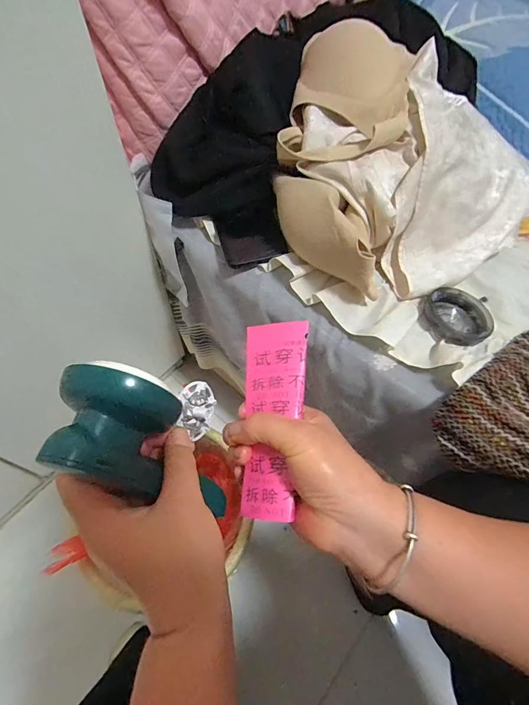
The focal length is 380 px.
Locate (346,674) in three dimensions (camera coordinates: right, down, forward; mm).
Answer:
(140, 545, 642)

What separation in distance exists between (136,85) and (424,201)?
1.213ft

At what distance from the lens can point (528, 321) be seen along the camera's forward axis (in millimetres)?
445

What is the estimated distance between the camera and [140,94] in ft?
1.535

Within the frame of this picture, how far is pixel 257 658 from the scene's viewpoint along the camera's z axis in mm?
658

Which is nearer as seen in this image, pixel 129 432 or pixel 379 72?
pixel 129 432

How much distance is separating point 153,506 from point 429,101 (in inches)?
19.20

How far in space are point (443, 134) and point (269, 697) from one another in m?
0.855

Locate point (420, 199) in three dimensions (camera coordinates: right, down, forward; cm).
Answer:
(17.1, -16.8, 41.5)

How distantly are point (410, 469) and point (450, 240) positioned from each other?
0.928 ft

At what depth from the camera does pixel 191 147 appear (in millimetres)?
472

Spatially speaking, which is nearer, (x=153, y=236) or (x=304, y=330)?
(x=304, y=330)

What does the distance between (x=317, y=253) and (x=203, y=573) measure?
0.320 meters

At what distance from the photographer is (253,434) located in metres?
0.254

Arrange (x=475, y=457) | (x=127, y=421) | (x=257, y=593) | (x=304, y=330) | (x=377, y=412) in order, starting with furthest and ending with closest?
(x=257, y=593), (x=377, y=412), (x=475, y=457), (x=304, y=330), (x=127, y=421)

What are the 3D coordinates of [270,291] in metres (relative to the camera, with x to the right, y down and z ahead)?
(0.008, -0.074, 0.461)

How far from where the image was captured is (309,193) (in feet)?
1.331

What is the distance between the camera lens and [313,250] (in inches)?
16.38

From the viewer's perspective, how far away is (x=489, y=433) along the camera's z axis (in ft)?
1.149

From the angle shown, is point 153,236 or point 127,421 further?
point 153,236

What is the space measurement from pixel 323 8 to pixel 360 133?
13.05 inches

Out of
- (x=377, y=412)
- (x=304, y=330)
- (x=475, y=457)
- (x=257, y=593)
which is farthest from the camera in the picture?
(x=257, y=593)

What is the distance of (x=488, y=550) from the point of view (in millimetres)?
232
